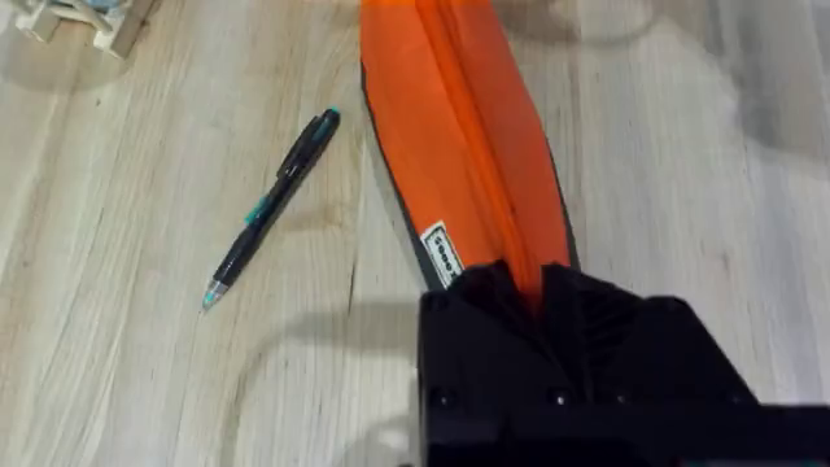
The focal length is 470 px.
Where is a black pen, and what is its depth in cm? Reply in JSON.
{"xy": [306, 149], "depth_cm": 29.9}
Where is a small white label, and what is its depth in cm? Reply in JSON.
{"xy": [445, 258], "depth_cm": 21.8}
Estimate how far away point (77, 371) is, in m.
0.28
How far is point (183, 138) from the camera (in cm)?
31.8
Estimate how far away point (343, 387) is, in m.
0.26
